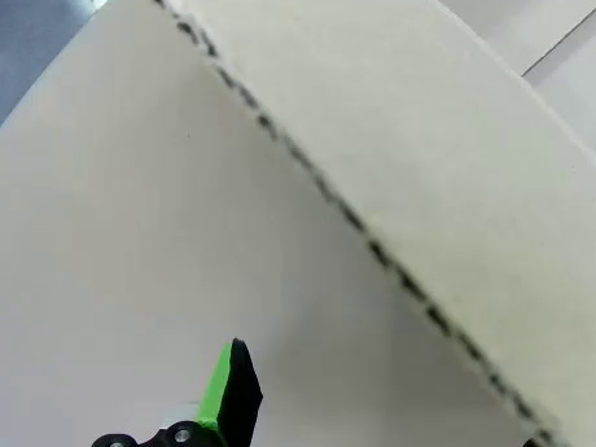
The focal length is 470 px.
1. Does point (3,97) lie farther from the camera than point (240,236)?
yes
2. Which is the more faraway one, point (39,390) or point (521,14)?
point (39,390)
3. How much distance separates the camera from point (188,149) in mm? Number only.
288
4. the depth at point (44,411) in mm? Number only.
315
5. distance from point (240,236) to point (3,97) in mm? Number only.
1796
6. Work out how far point (215,261) is from the camera's viewpoint. Give it in mm. Number only.
276
